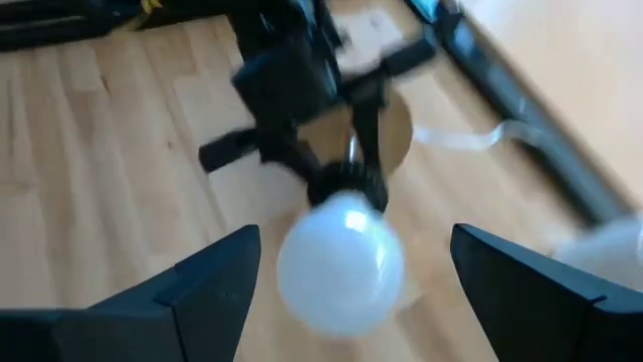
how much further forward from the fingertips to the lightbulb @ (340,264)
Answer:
about 2.0 centimetres
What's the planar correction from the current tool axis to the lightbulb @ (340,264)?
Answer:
0.5 centimetres left, 2.5 centimetres down
